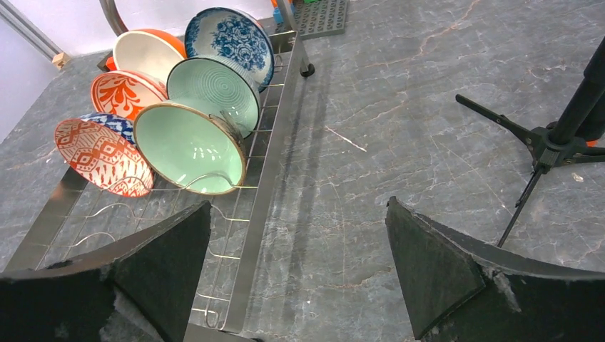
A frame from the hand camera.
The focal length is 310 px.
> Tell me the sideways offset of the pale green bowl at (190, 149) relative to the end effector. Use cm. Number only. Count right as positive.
-12.0
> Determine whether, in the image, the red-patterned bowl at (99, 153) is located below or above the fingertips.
above
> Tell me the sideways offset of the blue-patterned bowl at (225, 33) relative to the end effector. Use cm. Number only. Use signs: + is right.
-9.9
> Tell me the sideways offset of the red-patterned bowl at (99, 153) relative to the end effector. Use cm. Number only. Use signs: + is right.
-25.9
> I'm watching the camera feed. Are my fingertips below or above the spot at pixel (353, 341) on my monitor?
above
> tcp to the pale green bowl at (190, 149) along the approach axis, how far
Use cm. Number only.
15.0
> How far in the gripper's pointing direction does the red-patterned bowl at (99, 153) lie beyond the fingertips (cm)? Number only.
18.7
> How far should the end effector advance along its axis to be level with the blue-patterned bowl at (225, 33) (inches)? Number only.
12.6
